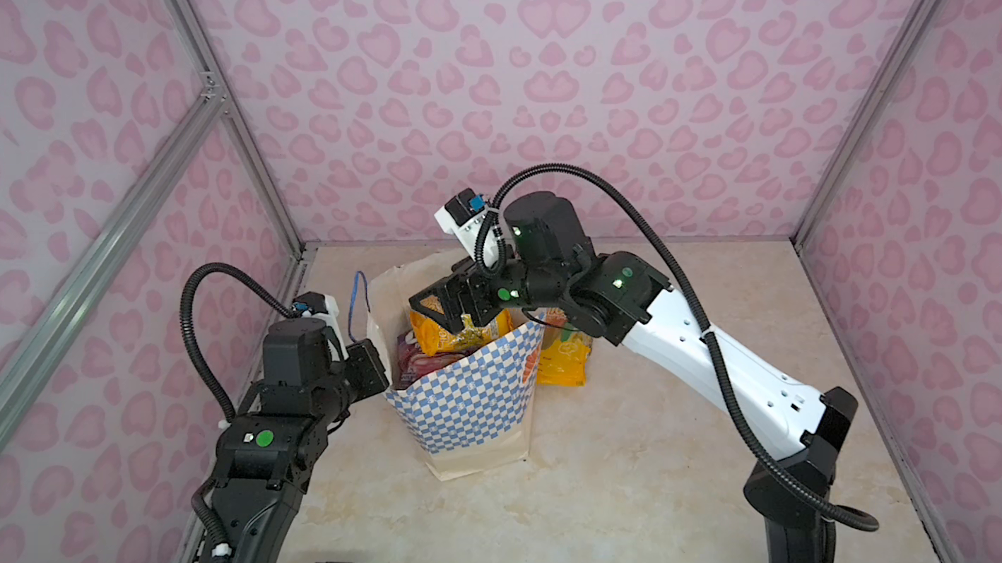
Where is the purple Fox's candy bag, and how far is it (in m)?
(412, 364), 0.869 m
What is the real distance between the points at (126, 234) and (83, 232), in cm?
4.5
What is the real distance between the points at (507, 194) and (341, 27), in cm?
54.0
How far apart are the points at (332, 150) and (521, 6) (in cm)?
46.7
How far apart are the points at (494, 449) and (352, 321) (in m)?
0.303
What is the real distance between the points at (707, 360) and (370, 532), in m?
0.622
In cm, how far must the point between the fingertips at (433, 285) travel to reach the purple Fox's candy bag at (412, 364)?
24.0
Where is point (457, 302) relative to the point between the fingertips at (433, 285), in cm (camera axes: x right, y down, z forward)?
4.1, 1.9, -8.4
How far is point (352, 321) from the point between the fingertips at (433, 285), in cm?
11.7
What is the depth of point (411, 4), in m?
0.869
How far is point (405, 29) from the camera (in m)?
0.898
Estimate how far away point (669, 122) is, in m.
1.039
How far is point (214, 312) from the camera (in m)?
0.970
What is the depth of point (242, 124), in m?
0.994
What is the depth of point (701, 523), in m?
0.838
